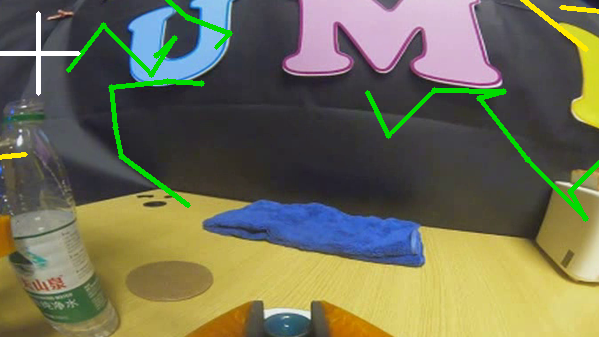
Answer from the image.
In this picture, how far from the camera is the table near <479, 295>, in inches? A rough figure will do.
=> 9 inches
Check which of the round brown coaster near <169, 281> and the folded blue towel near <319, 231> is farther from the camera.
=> the folded blue towel
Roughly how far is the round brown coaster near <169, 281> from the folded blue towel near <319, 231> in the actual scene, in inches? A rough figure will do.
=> 10 inches
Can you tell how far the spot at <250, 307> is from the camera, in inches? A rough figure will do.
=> 5 inches
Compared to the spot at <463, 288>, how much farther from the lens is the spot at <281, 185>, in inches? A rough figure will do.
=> 12 inches
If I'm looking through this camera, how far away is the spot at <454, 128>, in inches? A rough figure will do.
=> 16 inches
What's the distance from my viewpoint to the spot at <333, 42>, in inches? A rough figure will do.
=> 17 inches
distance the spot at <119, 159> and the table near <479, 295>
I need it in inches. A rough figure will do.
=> 33 inches
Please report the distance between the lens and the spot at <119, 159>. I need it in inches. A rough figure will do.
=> 24 inches
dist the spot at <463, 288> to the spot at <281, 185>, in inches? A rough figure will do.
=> 16 inches
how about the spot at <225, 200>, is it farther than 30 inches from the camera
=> no
